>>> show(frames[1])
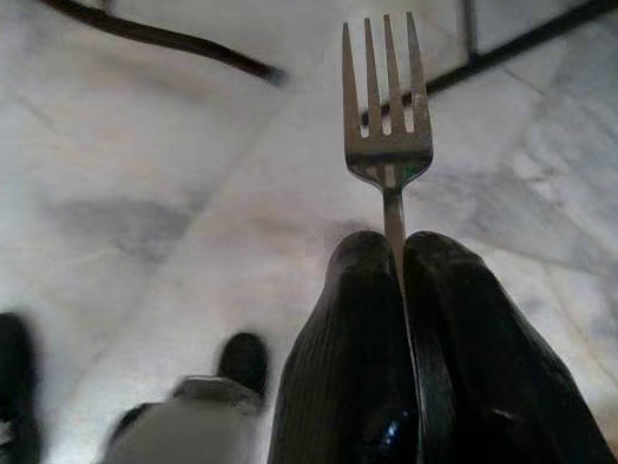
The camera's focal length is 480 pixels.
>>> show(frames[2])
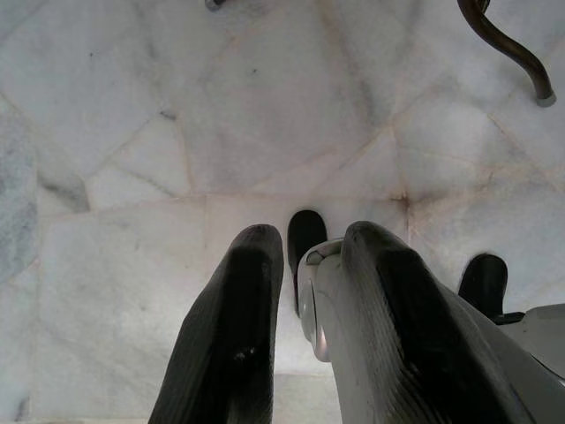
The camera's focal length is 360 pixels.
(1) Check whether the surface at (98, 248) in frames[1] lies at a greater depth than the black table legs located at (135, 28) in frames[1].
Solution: yes
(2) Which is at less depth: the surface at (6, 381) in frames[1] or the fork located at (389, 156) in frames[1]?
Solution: the fork located at (389, 156) in frames[1]
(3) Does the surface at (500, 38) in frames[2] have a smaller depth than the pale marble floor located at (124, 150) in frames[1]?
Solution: yes
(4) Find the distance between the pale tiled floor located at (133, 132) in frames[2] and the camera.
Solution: about 0.66 m
